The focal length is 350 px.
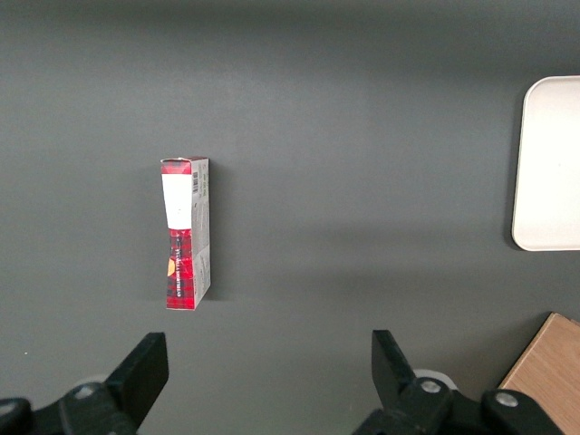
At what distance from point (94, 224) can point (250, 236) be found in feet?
0.805

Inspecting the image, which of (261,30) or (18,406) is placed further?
(261,30)

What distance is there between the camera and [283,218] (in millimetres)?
552

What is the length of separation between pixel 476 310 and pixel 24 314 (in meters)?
0.747

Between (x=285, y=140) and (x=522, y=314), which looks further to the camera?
(x=522, y=314)

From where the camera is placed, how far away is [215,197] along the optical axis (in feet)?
1.785

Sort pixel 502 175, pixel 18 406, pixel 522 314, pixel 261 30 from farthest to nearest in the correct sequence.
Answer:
1. pixel 522 314
2. pixel 502 175
3. pixel 261 30
4. pixel 18 406

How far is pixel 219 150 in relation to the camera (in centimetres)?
53.0

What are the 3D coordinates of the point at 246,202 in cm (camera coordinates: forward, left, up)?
(54.6, 7.2, 3.1)

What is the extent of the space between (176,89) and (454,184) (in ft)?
1.454

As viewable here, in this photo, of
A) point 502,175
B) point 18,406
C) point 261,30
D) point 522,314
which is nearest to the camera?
point 18,406

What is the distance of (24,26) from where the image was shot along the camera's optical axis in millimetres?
495

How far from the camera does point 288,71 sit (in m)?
0.509

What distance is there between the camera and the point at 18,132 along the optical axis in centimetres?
52.3

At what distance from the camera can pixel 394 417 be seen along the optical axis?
0.272 feet

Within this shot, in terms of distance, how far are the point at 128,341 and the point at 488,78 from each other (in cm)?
70.5

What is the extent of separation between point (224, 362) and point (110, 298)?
217mm

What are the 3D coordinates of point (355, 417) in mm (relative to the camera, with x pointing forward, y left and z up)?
(628, -114, -351)

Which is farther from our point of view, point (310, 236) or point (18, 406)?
point (310, 236)

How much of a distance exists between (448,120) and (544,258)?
27.8 centimetres

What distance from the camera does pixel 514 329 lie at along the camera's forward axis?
1.923ft

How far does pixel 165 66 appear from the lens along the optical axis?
0.507m

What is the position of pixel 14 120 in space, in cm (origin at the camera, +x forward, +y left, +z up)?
(51.9, 41.4, 15.2)
